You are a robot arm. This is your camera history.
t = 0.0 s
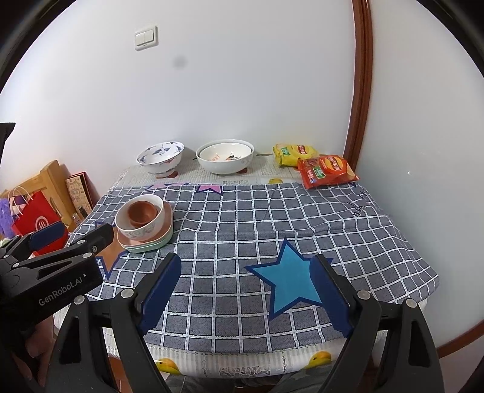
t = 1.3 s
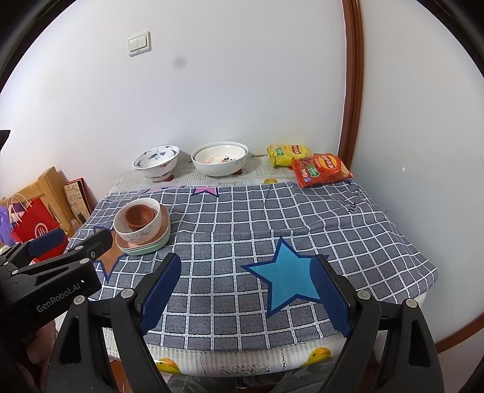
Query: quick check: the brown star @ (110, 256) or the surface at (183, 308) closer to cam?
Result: surface at (183, 308)
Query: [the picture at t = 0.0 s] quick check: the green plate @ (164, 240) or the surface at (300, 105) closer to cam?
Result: green plate @ (164, 240)
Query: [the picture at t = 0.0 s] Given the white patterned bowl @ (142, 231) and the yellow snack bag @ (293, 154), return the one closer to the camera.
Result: white patterned bowl
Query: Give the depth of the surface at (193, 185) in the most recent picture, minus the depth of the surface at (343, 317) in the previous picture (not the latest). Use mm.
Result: 514
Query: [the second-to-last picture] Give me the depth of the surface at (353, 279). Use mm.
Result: 301
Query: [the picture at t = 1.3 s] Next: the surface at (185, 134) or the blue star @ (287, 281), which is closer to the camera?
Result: blue star @ (287, 281)
